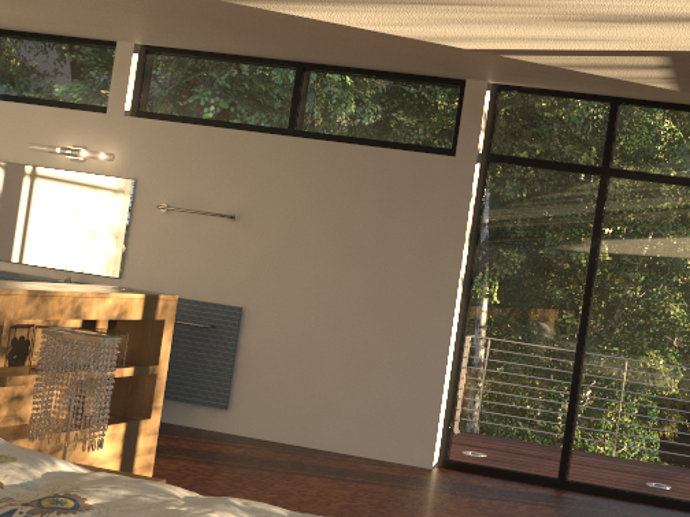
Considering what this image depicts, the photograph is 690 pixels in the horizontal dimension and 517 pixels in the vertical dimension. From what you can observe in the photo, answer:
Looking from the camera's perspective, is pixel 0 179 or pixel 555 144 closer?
pixel 555 144

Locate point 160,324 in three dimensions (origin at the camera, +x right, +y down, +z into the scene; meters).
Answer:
(-0.80, 0.30, 5.62)

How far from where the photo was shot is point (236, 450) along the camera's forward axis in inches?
296

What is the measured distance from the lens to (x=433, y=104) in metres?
7.83

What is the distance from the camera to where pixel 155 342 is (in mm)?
5626

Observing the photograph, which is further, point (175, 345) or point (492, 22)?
point (175, 345)

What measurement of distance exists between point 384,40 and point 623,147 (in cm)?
251

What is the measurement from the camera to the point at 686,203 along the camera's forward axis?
7.25 meters

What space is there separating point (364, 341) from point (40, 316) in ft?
10.9

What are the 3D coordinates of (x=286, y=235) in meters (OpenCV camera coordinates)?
(-0.37, -0.15, 8.05)

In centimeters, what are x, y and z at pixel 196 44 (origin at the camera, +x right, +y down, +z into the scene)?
(-89, -132, 773)

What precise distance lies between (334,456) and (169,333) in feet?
7.74

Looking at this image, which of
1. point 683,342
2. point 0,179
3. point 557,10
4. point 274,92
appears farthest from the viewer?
point 0,179

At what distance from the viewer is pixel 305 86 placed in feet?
26.7

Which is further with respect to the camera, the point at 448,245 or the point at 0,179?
the point at 0,179

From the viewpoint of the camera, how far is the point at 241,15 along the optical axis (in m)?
5.16

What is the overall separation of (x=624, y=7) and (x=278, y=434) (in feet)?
14.2

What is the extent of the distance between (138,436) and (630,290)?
10.7ft

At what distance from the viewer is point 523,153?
7630 mm

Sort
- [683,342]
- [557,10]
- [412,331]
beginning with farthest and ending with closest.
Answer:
[412,331], [683,342], [557,10]

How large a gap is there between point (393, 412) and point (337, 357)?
20.1 inches

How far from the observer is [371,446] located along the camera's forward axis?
306 inches

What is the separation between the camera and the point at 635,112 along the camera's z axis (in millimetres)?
7385
